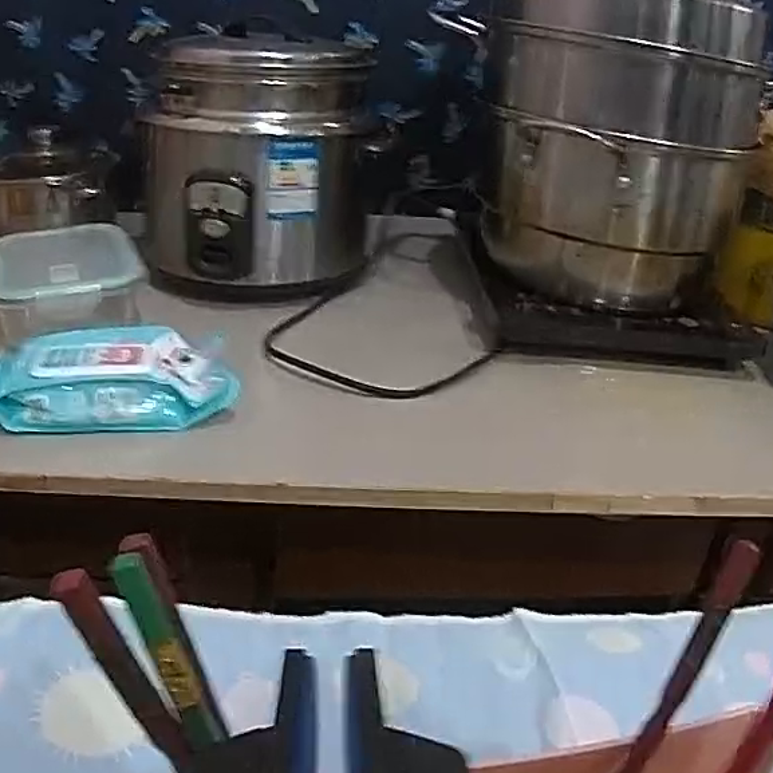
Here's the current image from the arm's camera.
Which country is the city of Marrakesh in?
Marrakesh is in Morocco.

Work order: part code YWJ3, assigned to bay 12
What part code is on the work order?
Part code YWJ3

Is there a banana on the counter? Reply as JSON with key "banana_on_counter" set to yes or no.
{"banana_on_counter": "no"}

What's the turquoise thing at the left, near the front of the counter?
It's a soft plastic packet that looks like a pack of wipes.

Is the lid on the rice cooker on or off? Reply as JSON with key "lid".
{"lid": "on"}

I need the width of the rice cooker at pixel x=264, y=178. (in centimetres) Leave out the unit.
22

